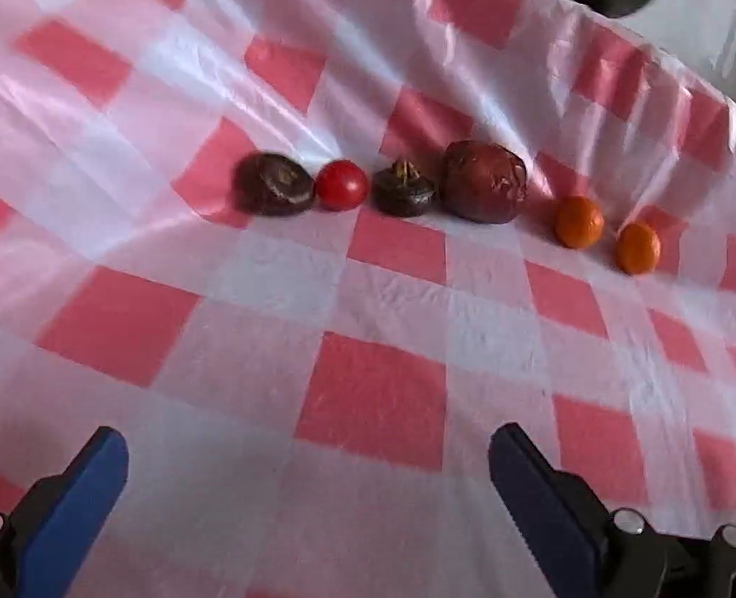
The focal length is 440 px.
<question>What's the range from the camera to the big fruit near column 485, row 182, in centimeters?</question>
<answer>Around 26.5 centimeters.</answer>
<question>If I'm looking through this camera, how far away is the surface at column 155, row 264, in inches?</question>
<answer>Around 7.6 inches.</answer>
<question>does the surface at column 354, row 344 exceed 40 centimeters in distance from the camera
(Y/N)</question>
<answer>N.</answer>
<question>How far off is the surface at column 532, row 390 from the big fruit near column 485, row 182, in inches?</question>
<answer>Around 5.3 inches.</answer>
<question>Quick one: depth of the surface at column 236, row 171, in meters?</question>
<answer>Around 0.233 meters.</answer>
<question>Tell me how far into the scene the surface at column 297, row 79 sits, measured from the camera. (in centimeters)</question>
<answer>Around 27.8 centimeters.</answer>
